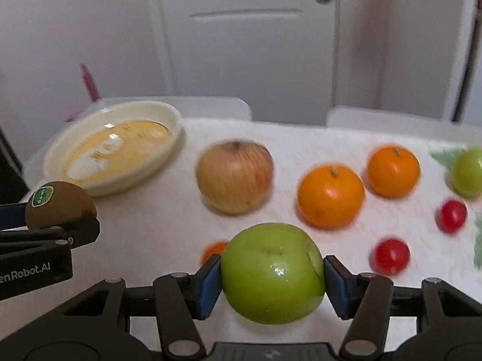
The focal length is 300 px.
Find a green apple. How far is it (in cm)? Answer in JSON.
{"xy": [272, 265], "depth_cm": 11.4}
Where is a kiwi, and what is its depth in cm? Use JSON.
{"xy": [60, 201], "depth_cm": 16.6}
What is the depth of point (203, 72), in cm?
129.8
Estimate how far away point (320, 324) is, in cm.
20.1
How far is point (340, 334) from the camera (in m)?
0.19
